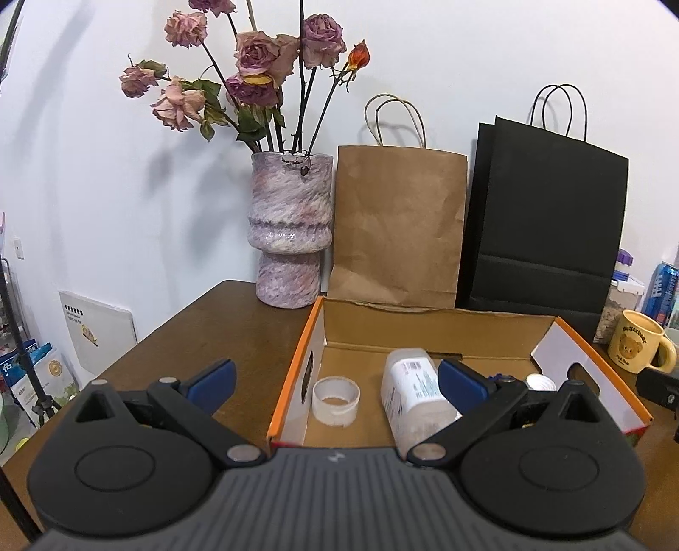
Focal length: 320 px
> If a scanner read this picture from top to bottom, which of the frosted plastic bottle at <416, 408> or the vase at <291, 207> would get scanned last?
the frosted plastic bottle
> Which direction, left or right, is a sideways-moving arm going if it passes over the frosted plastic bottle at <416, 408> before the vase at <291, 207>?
left
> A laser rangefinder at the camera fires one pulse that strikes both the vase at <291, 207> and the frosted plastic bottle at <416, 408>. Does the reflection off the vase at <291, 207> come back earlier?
no
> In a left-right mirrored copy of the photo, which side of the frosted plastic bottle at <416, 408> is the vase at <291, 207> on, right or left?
right
